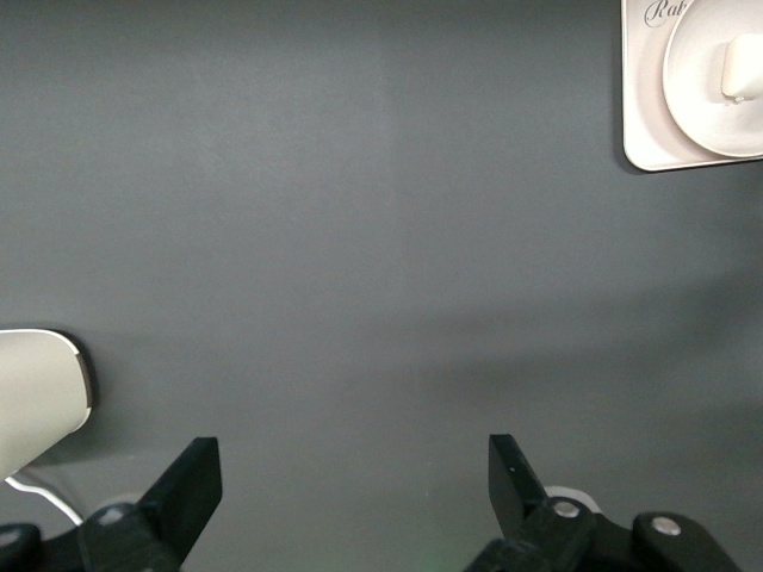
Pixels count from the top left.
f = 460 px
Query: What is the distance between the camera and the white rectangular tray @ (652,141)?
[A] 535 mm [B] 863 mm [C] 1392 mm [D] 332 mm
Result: A
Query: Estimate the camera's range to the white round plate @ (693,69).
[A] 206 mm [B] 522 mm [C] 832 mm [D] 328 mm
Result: B
